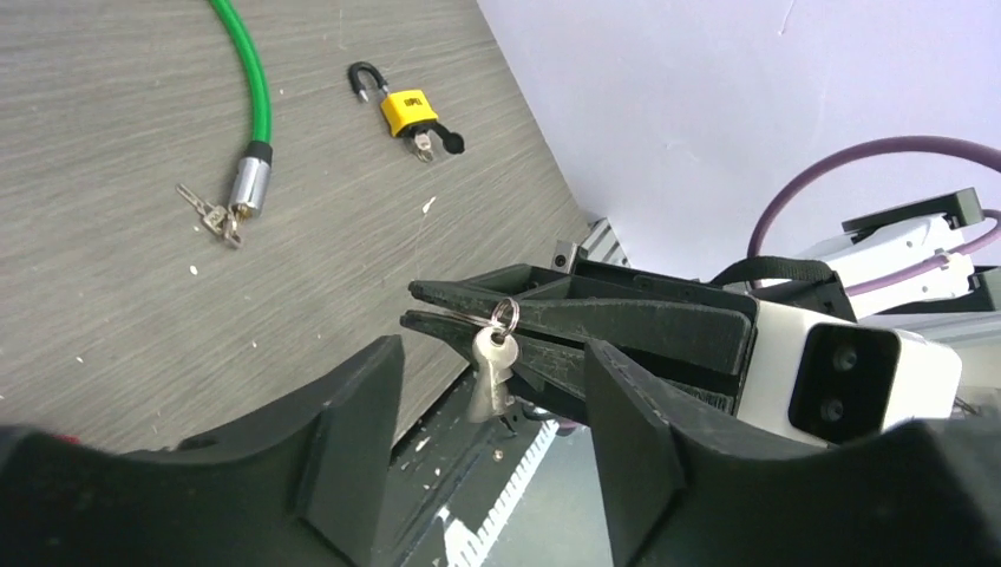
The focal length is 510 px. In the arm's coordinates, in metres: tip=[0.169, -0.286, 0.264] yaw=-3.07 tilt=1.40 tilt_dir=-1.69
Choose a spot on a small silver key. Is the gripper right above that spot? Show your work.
Small silver key: pixel (489, 367)
Where the gripper would land: (183, 437)
Offset right in the image: about 0.025 m
Offset up in the image: about 0.003 m
Image right, in the arm's axes = (cos(yaw), sin(yaw)) = (cos(-3.07), sin(-3.07)) = (-0.997, -0.072)
Image up, in the arm's axes = (-sin(yaw), cos(yaw)) = (0.072, -0.997)
Move = offset right * image right + offset up * image up = 0.025 * (-0.997, -0.072) + 0.003 * (0.072, -0.997) = (-0.025, -0.005) m
Target = tip + move = (0.169, -0.286) + (-0.025, -0.005) = (0.144, -0.291) m
Length of the move = sqrt((-0.025)^2 + (-0.005)^2) = 0.025 m
Lined up (within 0.02 m)? 0.025 >= 0.02, so no
